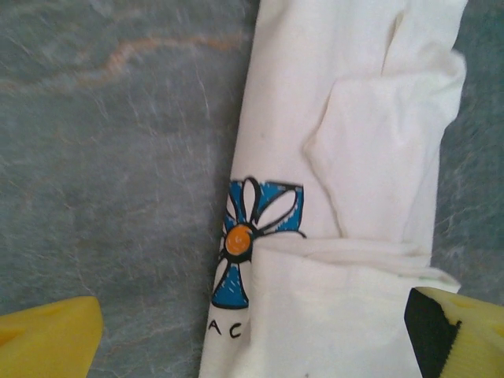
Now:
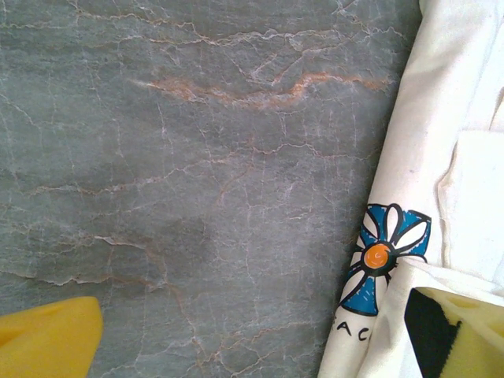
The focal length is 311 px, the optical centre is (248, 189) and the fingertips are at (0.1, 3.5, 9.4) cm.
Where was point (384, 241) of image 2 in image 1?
[244, 221]
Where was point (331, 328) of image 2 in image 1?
[206, 328]
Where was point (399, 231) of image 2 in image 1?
[258, 207]
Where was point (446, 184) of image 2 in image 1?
[313, 144]
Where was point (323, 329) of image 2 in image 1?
[200, 330]
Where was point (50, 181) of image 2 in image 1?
out of view
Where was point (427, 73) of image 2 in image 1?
[272, 19]
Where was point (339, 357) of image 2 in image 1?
[211, 360]
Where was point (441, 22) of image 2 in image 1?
out of view
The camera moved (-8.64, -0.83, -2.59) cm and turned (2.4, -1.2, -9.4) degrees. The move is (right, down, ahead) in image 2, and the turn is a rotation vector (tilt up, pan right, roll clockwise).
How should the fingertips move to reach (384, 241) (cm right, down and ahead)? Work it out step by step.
Same point in image 1: (244, 221)
Lens distortion: small
With the camera's turn undone = (244, 221) rotated by (-2.4, 1.2, 9.4) degrees = (244, 234)
Parallax in x = 244 - 384 = -140 px
Pixels from centre = 244 - 248 = -4 px
Depth = (focal length * move right - pixels from centre * move ahead) / parallax = (311 * (-8.64) - (-4) * (-2.59)) / (-140) = (-2687.04 - 10.36) / (-140) = -2697.4 / (-140) = 19.3 cm
Right of the camera: about 8.6 cm
Down from the camera: about 3.2 cm
From the fingertips = (right, down, depth) - fingertips = (8.6, 3.2, 19.3) - (0.1, 3.5, 9.4) = (8.5, -0.3, 9.9) cm
Would closing now pinch that exact spot? no
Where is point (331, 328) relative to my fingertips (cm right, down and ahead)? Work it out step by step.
Same point in image 1: (206, 328)
Lens distortion: small
With the camera's turn undone = (206, 328) rotated by (-2.4, 1.2, 9.4) degrees = (188, 335)
Parallax in x = 188 - 331 = -143 px
Pixels from centre = 188 - 248 = -60 px
Depth = (focal length * move right - pixels from centre * move ahead) / parallax = (311 * (-8.64) - (-60) * (-2.59)) / (-143) = (-2687.04 - 155.4) / (-143) = -2842.44 / (-143) = 19.9 cm
Right of the camera = (x - centre x) * depth / focal length = (331 - 248) * 19.9 / 311 = 5.3 cm
Down from the camera = (y - centre y) * depth / focal length = (328 - 189) * 19.9 / 311 = 8.9 cm
From the fingertips = (right, down, depth) - fingertips = (5.3, 8.9, 19.9) - (0.1, 3.5, 9.4) = (5.2, 5.4, 10.5) cm
Would closing now pinch that exact spot? no
